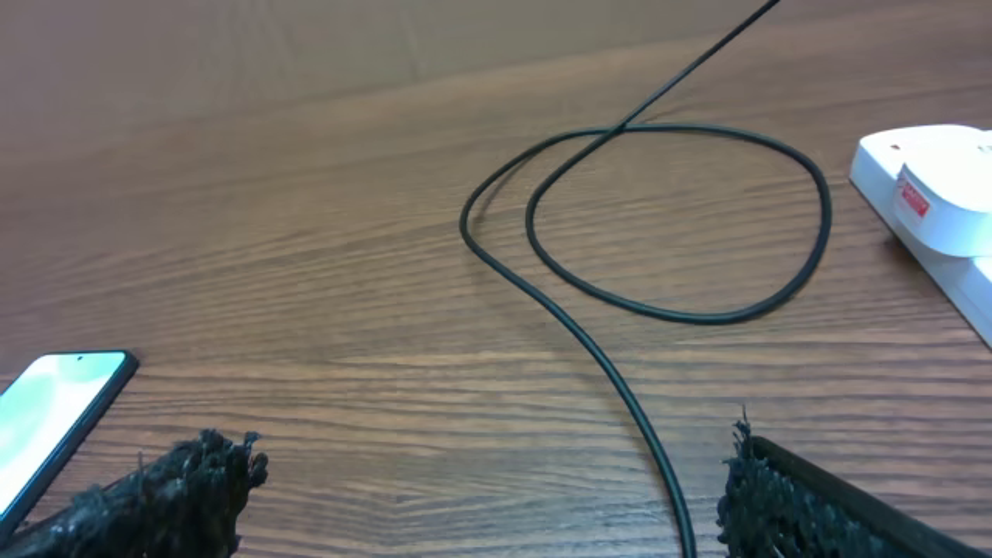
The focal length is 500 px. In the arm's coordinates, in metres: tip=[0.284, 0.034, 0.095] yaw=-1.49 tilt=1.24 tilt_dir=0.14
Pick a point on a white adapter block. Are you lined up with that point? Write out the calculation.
White adapter block: pixel (966, 273)
Going straight down, the gripper lands: below the picture
Gap right in the picture ≈ 0.185 m
Gap up in the picture ≈ 0.109 m
Picture right, in the arm's axes = (cos(yaw), sin(yaw)) = (cos(-1.49), sin(-1.49)) = (0.081, -0.997)
Picture up, in the arm's axes = (-sin(yaw), cos(yaw)) = (0.997, 0.081)
Move = gap right * picture right + gap up * picture up = 0.185 * (0.081, -0.997) + 0.109 * (0.997, 0.081) = (0.124, -0.176) m
Goal = tip + move = (0.284, 0.034) + (0.124, -0.176) = (0.408, -0.142) m
Distance to move = sqrt(0.124^2 + (-0.176)^2) = 0.215 m
Lined up (within 0.02 m)? 0.215 >= 0.02, so no
